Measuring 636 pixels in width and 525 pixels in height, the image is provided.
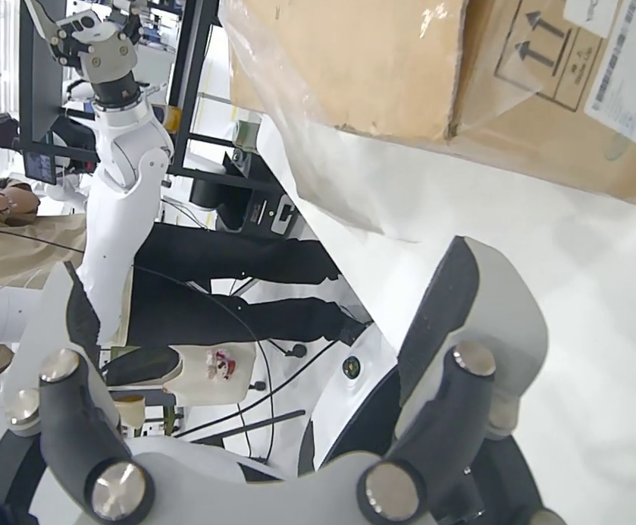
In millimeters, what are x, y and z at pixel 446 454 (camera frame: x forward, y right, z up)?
(69, 21, -33)

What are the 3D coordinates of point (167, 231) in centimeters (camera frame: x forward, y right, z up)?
(95.0, -41.2, 6.9)

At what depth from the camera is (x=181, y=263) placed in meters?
0.932

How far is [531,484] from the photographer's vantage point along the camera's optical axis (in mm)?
81

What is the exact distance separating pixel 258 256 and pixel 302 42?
0.836m

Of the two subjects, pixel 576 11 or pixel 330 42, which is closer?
pixel 576 11

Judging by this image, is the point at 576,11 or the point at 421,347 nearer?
the point at 421,347

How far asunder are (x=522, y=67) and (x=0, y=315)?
668 mm

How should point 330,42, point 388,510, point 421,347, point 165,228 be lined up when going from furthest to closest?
point 165,228
point 330,42
point 421,347
point 388,510

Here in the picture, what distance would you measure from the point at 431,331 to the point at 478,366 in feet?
0.047

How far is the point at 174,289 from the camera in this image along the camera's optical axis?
0.898 meters

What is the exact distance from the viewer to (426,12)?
126mm

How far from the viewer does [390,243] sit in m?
0.399

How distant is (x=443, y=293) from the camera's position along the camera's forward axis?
3.72 inches

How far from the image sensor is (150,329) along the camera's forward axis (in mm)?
880

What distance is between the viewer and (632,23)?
146 millimetres

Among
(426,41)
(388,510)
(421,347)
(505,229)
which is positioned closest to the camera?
(388,510)

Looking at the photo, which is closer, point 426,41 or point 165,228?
point 426,41

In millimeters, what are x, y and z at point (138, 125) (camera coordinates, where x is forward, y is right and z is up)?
(473, -255, 185)

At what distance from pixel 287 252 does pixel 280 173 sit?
422 millimetres

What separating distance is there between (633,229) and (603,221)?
0.054ft

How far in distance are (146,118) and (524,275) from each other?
0.483m

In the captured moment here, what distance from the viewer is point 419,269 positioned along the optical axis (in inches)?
14.33
